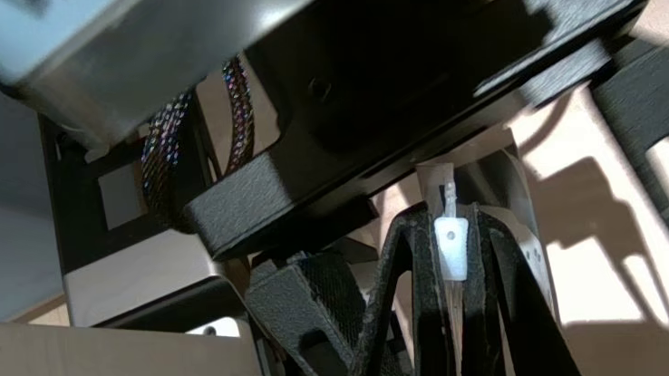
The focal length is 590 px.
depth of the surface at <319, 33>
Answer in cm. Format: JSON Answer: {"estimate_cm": 13.8}
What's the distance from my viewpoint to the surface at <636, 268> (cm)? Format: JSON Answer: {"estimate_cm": 26.4}
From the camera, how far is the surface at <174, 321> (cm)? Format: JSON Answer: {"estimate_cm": 47.4}
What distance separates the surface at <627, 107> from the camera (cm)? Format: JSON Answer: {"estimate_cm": 12.9}
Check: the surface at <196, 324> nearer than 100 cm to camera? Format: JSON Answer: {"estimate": true}
